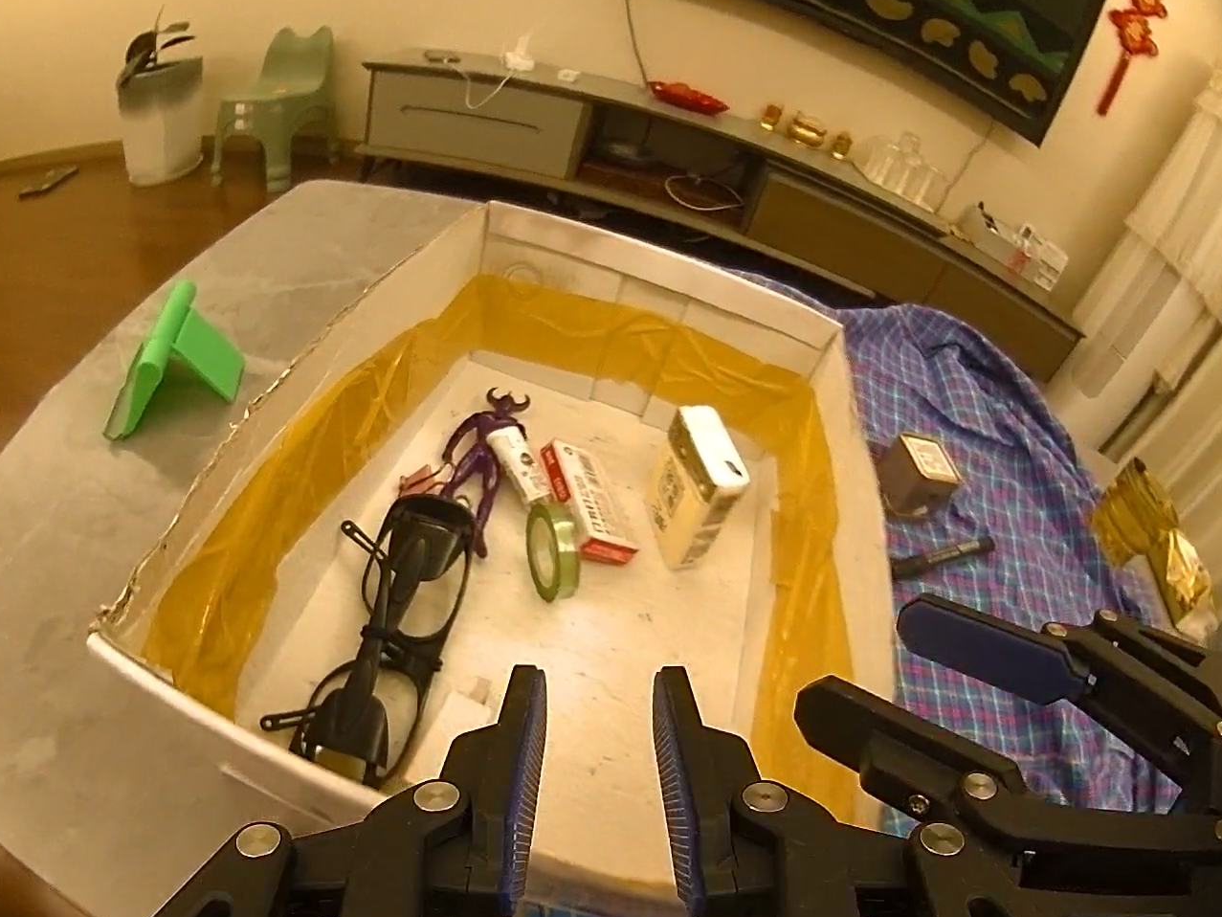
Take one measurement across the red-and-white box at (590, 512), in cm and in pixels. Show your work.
Physical size ≈ 7.4 cm
Endpoints: (557, 440), (615, 564)
Apparent size = √((615 − 557)² + (564 − 440)²) = 137 px
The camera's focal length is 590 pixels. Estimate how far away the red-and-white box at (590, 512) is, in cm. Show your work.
Depth = focal length × physical size ÷ apparent size = 590 × 7.4 ÷ 137 = 31.9 cm
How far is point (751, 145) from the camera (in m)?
1.221
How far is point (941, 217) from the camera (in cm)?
148.8
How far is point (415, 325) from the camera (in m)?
0.280
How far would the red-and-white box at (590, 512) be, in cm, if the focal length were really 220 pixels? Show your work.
Depth = focal length × physical size ÷ apparent size = 220 × 7.4 ÷ 137 = 11.9 cm
